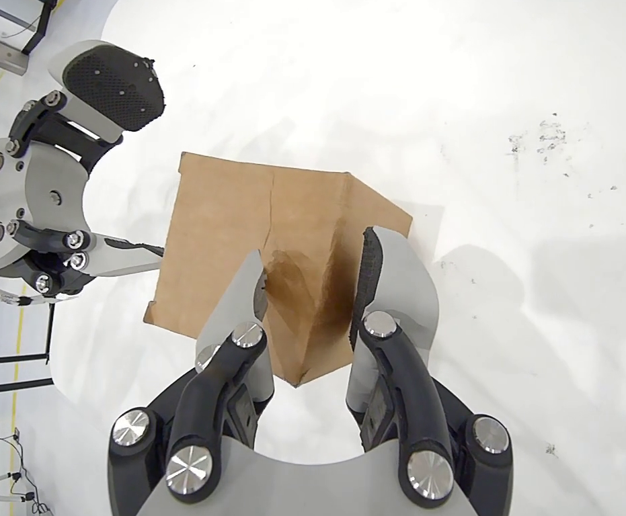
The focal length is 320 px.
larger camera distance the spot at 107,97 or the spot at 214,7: the spot at 214,7
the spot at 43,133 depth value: 173 mm
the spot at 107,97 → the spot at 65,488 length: 2675 mm
